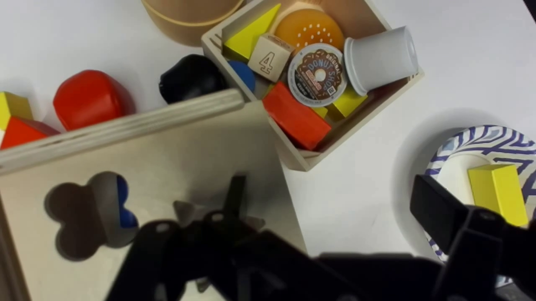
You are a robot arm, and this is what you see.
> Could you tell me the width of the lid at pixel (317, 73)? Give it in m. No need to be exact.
Roughly 0.05 meters.
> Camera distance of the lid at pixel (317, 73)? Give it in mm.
243 millimeters or so.
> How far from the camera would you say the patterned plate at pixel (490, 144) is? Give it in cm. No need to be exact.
It's roughly 31 centimeters from the lens.
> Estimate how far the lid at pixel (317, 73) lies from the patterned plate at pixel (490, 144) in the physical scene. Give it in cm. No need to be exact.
I'd say 20 centimeters.
